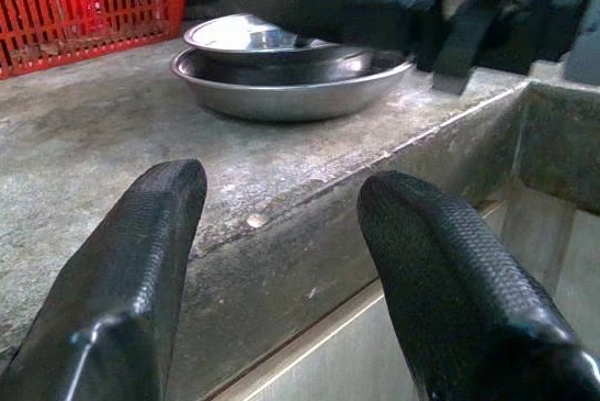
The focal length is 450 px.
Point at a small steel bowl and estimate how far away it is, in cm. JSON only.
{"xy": [332, 88], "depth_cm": 23.2}
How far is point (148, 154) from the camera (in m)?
0.24
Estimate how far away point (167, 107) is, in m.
0.31
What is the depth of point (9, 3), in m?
0.39
